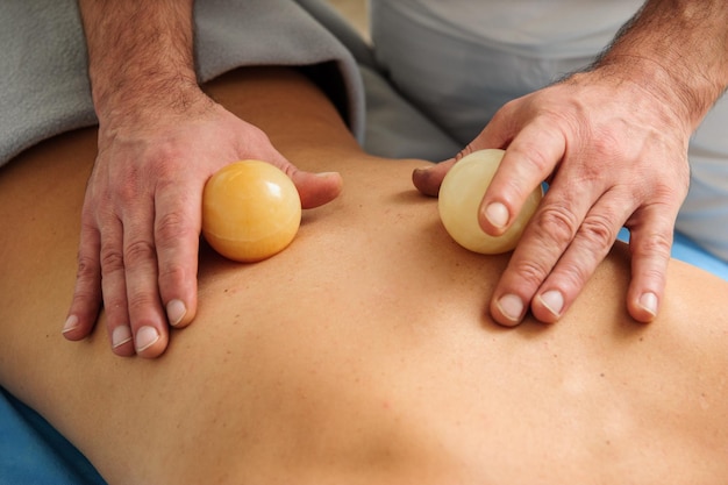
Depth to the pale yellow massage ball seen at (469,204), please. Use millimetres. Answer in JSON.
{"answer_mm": 638}
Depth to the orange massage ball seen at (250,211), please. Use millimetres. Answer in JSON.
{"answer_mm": 649}
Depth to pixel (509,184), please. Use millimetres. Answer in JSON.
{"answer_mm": 624}
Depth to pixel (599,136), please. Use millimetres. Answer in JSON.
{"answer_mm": 673}
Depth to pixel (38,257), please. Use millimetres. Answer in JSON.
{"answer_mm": 747}
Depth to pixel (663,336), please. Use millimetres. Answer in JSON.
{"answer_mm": 621}
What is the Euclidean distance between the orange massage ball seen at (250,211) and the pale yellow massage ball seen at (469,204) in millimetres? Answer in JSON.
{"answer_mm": 128}
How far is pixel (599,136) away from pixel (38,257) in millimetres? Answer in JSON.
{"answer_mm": 377}
